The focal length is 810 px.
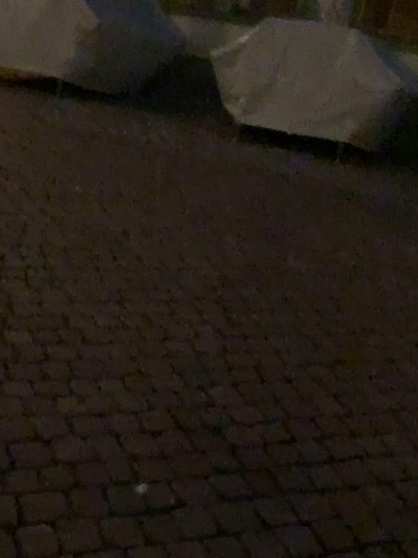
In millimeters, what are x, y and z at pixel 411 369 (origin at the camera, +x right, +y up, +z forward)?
(740, -332, 3004)

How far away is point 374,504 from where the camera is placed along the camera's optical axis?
2175 millimetres

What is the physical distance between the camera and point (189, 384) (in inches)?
101

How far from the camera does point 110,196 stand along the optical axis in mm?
4305

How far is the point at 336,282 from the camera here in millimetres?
3729

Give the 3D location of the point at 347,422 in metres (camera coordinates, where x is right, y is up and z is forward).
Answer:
(0.43, -0.45, 2.55)

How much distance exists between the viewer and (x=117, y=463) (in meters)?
2.12

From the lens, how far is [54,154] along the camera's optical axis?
4.72 metres

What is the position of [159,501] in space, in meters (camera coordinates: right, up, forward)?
(-0.12, -0.56, 2.01)

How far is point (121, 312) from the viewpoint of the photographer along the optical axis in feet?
9.78

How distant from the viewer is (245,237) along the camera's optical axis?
13.5 ft

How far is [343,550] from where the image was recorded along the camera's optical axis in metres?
1.97
